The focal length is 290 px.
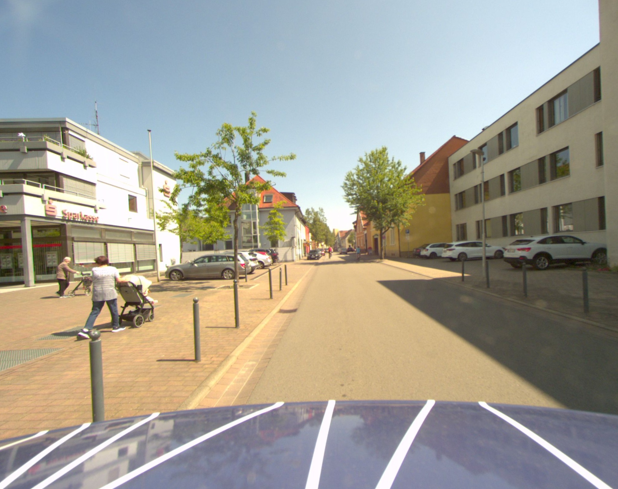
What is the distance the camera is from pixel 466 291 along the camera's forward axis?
9355mm

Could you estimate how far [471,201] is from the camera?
27.4 metres

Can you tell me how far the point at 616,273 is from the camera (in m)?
9.75

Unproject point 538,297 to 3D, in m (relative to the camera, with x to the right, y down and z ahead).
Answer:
(6.44, 1.47, 7.68)

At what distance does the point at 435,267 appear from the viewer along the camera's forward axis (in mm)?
18363

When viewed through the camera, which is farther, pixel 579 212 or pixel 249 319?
pixel 579 212

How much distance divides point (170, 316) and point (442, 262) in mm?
19582

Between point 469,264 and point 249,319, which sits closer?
point 249,319

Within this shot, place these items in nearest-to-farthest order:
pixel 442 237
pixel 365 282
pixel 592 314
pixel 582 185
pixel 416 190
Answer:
pixel 592 314, pixel 365 282, pixel 582 185, pixel 416 190, pixel 442 237

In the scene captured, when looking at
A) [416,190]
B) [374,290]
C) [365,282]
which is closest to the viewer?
[374,290]

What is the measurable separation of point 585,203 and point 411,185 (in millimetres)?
15009

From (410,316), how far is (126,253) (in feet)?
72.2

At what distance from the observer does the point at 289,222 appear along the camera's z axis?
40.2m

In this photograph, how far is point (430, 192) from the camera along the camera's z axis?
32.0m

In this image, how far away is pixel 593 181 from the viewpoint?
14.4 metres

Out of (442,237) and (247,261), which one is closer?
(247,261)

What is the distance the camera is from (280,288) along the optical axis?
42.4 ft

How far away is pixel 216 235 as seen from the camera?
76.6ft

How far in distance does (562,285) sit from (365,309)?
7.11 metres

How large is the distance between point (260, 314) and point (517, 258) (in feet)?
38.9

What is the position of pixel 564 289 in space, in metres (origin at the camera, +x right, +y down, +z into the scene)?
(8.05, 1.39, 8.52)

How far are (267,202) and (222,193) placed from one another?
28.9 m

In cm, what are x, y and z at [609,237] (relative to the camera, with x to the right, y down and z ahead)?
(1235, -28, 1108)
